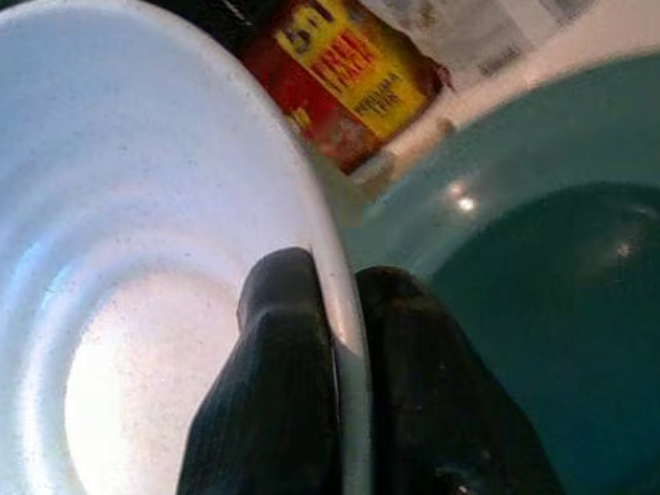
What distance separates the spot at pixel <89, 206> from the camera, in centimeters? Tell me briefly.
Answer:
Depth: 14.5cm.
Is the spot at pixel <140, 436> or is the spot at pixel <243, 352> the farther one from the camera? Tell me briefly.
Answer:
The spot at pixel <140, 436> is the more distant one.
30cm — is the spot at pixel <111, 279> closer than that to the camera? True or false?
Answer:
True
